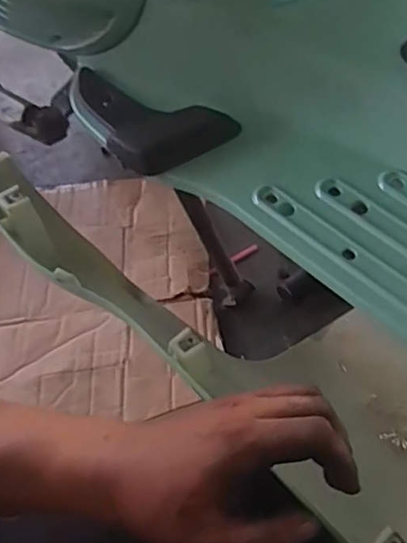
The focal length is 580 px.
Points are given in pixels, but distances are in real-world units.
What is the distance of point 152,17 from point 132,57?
4.4 cm

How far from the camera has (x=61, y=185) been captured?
38.48 inches

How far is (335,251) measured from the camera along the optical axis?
1.359 feet

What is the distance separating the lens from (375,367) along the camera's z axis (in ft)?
1.748

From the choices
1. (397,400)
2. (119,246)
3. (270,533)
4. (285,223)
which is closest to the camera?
(270,533)

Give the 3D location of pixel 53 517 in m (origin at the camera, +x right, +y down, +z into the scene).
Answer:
(-0.105, 0.177, 0.428)

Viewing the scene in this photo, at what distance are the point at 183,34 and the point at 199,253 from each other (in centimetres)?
40.9

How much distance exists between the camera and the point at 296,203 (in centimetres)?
44.1

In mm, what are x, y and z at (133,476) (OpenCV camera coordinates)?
(-35, 106, 303)

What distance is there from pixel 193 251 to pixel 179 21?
0.419 metres

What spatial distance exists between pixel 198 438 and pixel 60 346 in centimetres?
54.8

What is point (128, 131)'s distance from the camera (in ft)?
1.577

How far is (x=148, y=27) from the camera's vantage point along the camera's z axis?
47.9 cm

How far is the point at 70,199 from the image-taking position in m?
0.945

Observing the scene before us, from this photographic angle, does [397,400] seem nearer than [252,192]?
No

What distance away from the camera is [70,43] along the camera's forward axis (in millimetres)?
523

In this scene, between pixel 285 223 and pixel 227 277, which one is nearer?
pixel 285 223

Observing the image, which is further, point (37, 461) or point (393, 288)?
point (393, 288)

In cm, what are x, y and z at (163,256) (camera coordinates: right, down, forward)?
(-5.4, -2.0, 86.0)

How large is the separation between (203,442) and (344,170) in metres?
0.250

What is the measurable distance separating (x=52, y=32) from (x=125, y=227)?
403 mm

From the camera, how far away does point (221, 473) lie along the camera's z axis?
283 mm

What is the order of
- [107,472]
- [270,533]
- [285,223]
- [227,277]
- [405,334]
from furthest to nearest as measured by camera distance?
[227,277] > [285,223] > [405,334] > [107,472] > [270,533]
